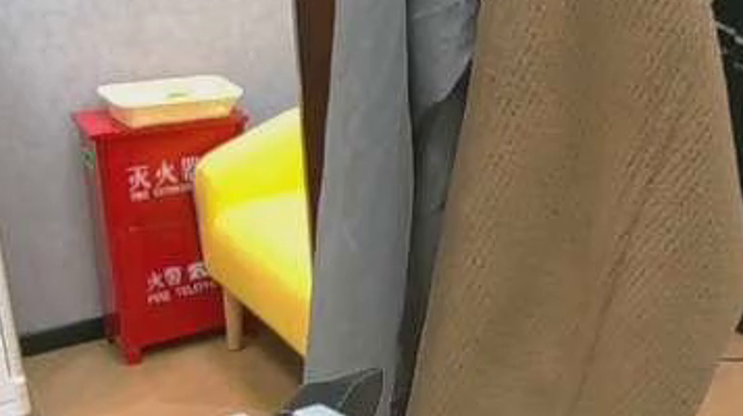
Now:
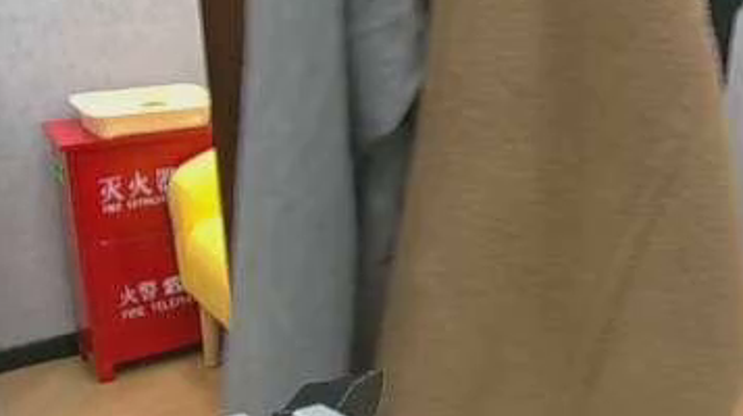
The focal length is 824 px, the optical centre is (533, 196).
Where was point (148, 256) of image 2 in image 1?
[174, 243]
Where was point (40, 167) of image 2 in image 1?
[71, 156]
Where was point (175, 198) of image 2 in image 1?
[200, 186]
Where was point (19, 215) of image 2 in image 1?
[49, 202]
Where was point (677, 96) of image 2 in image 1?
moved
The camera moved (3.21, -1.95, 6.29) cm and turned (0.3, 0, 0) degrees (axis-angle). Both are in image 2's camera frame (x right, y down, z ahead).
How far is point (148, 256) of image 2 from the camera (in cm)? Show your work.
Match in image 1: (174, 243)
Lens distortion: small
With the camera's turn undone = (174, 243) rotated by (-0.3, 0, 0) degrees = (174, 247)
Parallax in x = 174 - 148 = 26 px
Pixels from centre = 174 - 533 = -359 px
Depth = (focal length · move right - pixels from centre · move ahead) / parallax = (824 · 3.21 - (-359) · 6.29) / 26 = (2645.04 - (-2258.11)) / 26 = 4903.15 / 26 = 188.6 cm
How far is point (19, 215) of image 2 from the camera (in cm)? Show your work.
Match in image 1: (49, 202)
Lens distortion: small
With the camera's turn undone = (49, 202) rotated by (-0.3, 0, 0) degrees = (49, 206)
Parallax in x = 49 - 19 = 30 px
Pixels from centre = 49 - 533 = -484 px
Depth = (focal length · move right - pixels from centre · move ahead) / parallax = (824 · 3.21 - (-484) · 6.29) / 30 = (2645.04 - (-3044.36)) / 30 = 5689.4 / 30 = 189.6 cm
